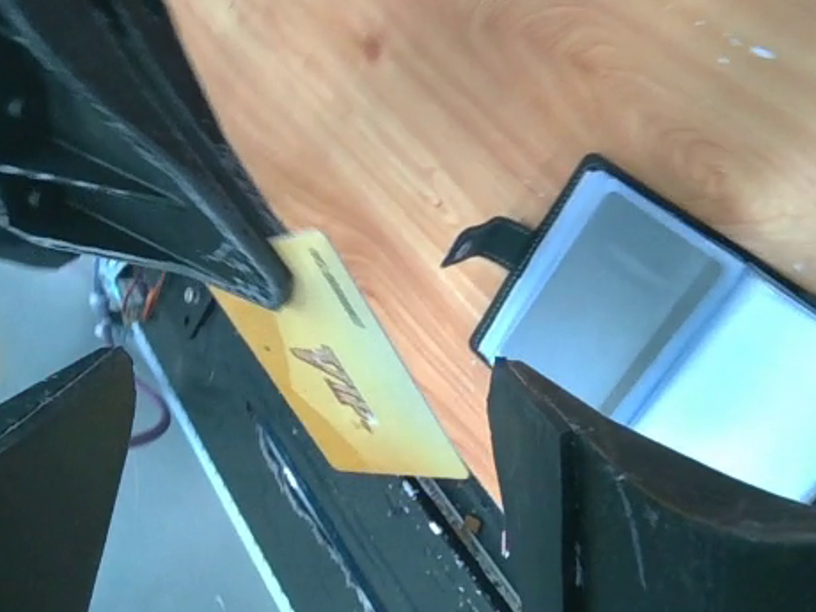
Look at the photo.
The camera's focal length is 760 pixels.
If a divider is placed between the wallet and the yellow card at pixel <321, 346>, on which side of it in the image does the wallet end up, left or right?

right

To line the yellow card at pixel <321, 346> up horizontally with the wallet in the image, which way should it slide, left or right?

right

